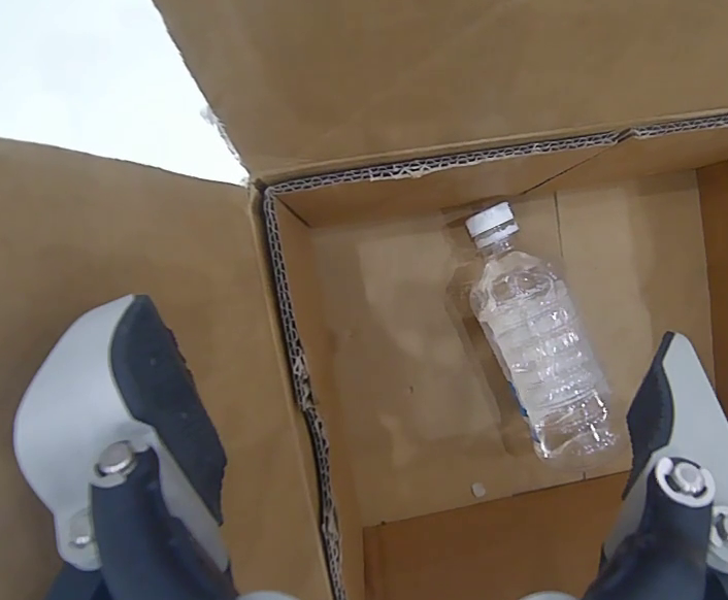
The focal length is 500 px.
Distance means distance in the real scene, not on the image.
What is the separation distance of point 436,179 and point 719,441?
0.164 metres

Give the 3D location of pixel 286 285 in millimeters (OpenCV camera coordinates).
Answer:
(-30, -6, 198)

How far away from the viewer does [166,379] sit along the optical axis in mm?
105

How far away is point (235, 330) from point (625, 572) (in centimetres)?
13.0

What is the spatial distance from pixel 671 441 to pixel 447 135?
0.128m

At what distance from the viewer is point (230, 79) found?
0.135 m

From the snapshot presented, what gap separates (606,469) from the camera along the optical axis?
350 mm

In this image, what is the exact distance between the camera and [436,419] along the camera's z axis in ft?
1.150

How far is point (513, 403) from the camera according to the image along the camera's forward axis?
34.9 centimetres

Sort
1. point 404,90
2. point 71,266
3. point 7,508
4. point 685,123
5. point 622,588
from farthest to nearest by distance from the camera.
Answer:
1. point 685,123
2. point 404,90
3. point 71,266
4. point 7,508
5. point 622,588

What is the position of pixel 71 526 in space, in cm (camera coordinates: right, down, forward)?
(-5.1, 4.0, 8.8)

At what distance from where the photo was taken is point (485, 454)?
35.1 cm

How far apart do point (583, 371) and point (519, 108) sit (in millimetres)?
220

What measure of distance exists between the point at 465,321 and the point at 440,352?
0.092ft

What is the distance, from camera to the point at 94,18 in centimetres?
33.6

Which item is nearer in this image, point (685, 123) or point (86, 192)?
point (86, 192)

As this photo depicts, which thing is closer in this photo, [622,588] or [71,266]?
[622,588]

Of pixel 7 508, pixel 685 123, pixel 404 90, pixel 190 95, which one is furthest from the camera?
pixel 190 95

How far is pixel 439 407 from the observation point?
35.0cm

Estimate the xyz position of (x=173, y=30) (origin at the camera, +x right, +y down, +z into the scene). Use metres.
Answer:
(-0.044, -0.063, 0.118)

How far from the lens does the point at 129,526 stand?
0.076m

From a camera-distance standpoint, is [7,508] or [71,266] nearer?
[7,508]

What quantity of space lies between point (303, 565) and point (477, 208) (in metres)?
0.235
